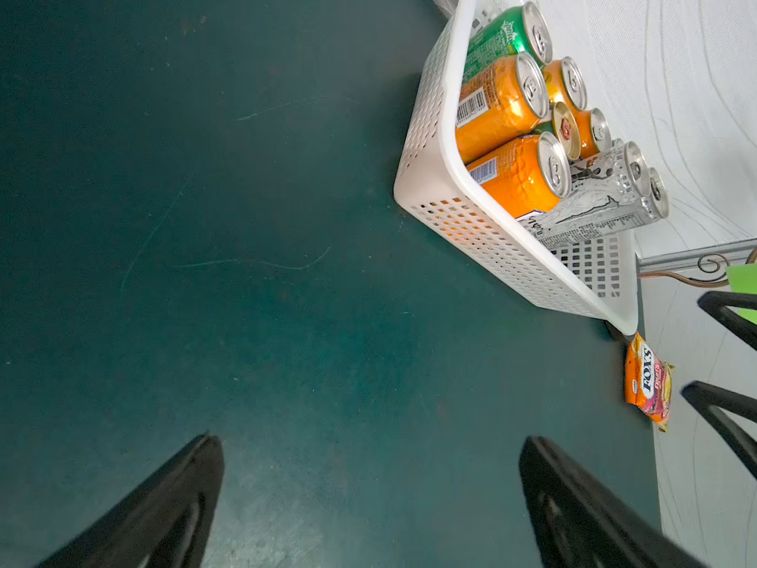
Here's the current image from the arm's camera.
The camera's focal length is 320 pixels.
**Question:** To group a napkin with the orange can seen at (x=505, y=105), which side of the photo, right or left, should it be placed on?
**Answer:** right

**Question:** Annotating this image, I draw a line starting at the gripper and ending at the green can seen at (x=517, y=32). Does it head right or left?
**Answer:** right

